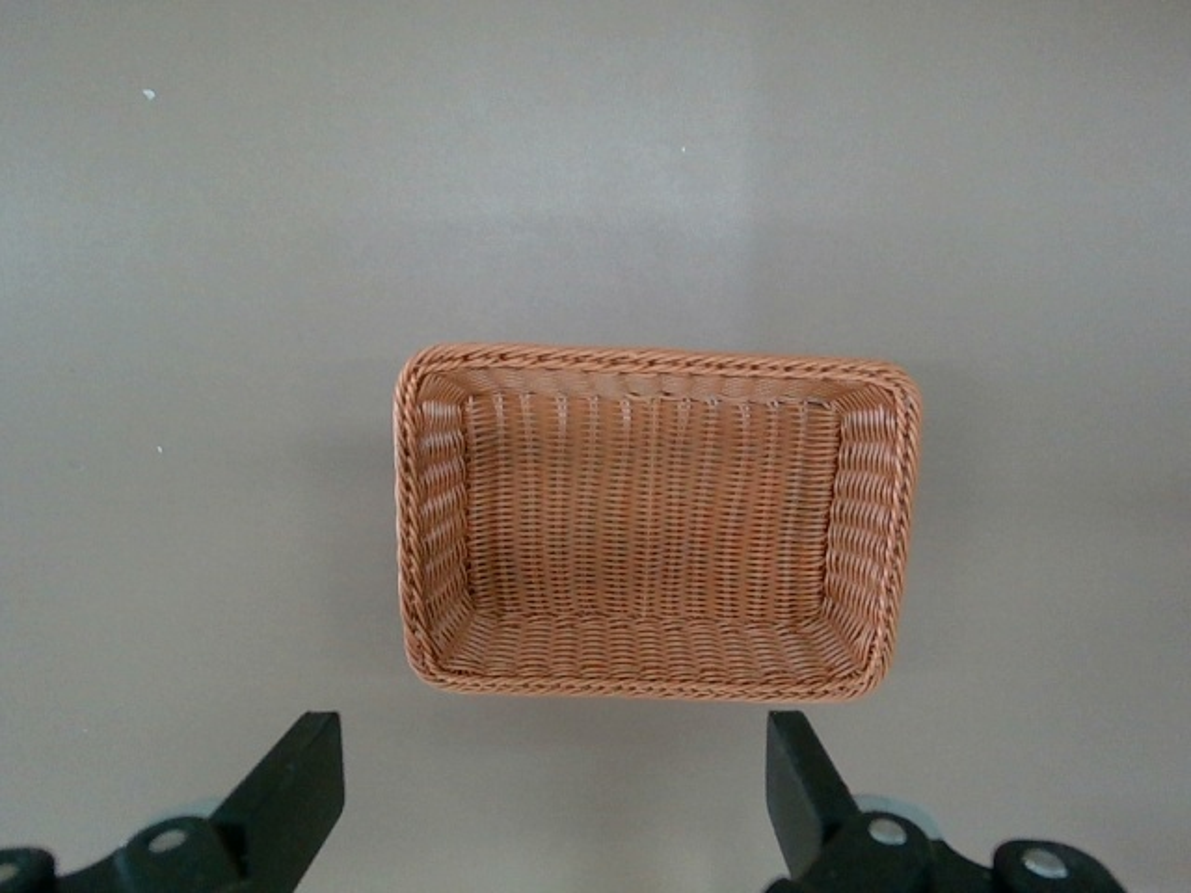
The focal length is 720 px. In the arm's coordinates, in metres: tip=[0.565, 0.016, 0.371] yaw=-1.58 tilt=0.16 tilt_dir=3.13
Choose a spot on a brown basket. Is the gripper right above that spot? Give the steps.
Brown basket: at (629, 521)
Going straight down, the gripper lands at: (586, 419)
Error right in the image ~ 0.031 m
Error up in the image ~ -0.077 m
Image right, in the arm's axes = (cos(yaw), sin(yaw)) = (cos(-1.58), sin(-1.58)) = (-0.009, -1.000)
Image up, in the arm's axes = (-sin(yaw), cos(yaw)) = (1.000, -0.009)
Move = error right * image right + error up * image up = 0.031 * (-0.009, -1.000) + (-0.077) * (1.000, -0.009) = (-0.077, -0.030) m
Target = tip + move = (0.565, 0.016) + (-0.077, -0.030) = (0.488, -0.014) m
Distance to move = sqrt((-0.077)**2 + (-0.030)**2) = 0.083 m
Lined up (within 0.02 m)? 0.083 >= 0.02, so no
